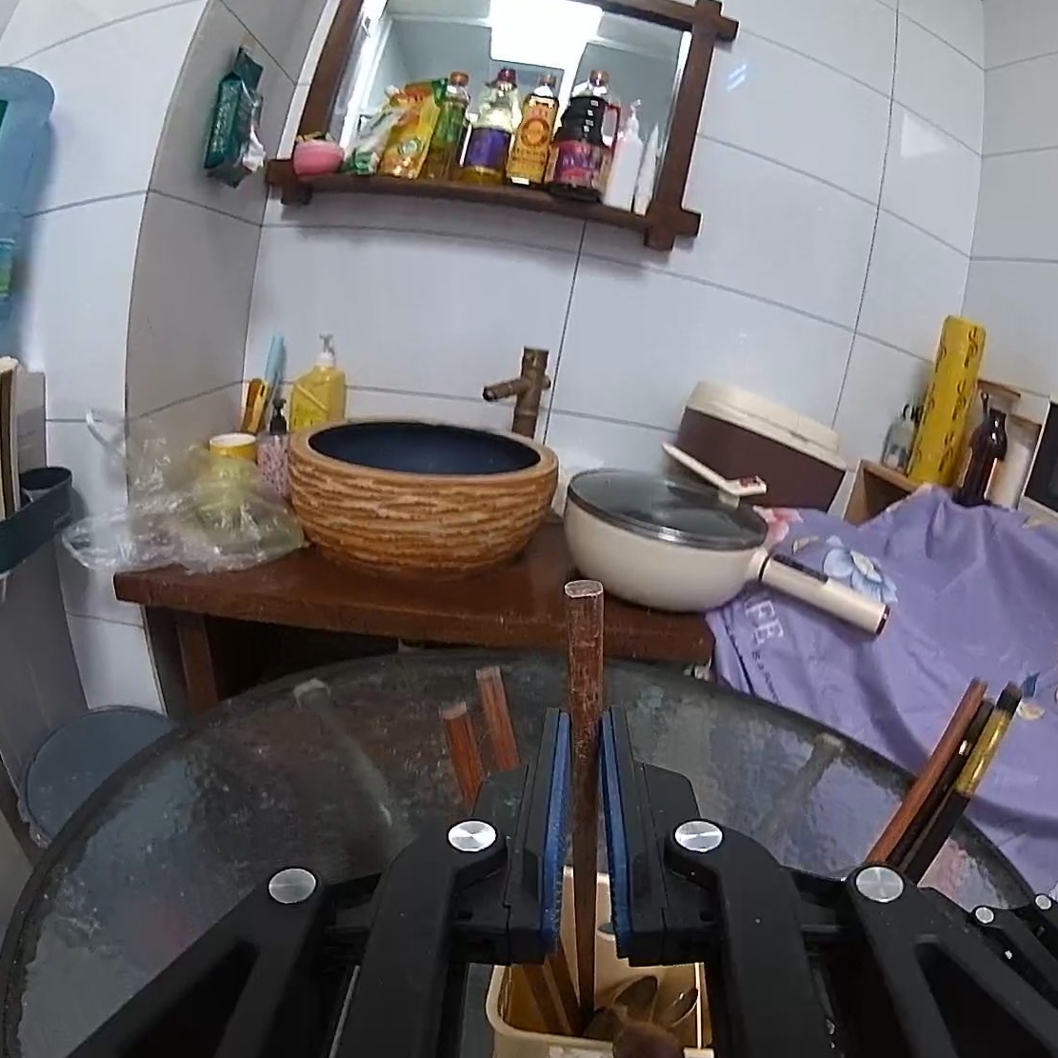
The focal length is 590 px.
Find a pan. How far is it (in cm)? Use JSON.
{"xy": [666, 545], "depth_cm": 69.6}
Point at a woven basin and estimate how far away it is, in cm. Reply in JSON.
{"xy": [401, 497], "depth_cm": 63.4}
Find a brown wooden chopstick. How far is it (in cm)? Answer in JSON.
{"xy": [914, 811], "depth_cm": 18.7}
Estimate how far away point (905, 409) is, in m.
1.149
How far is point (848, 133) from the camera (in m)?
0.877
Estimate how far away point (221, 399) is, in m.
0.839
